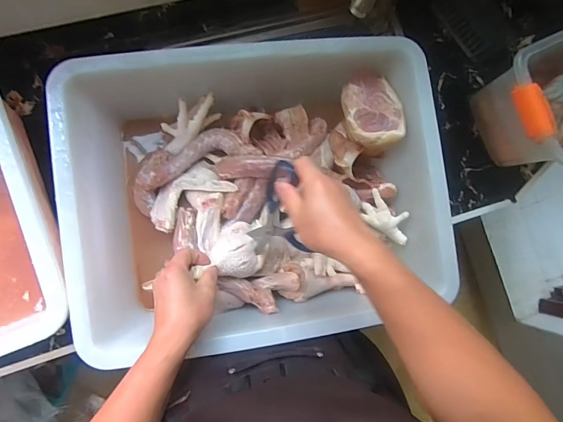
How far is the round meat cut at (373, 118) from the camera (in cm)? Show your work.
Endpoints: (372, 73), (372, 154)
Actual size ~ 12.5 cm
Size in the image = 154 - 73 = 81 px
Focal length ~ 360 px
Depth = focal length * actual size / size in the image = 360 * 12.5 / 81 = 55.6 cm
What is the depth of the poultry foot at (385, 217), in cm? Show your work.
Endpoints: (361, 204), (407, 238)
Actual size ~ 8.9 cm
Size in the image = sqrt((407 - 361)**2 + (238 - 204)**2) = 57 px
Depth = focal length * actual size / size in the image = 360 * 8.9 / 57 = 56.2 cm
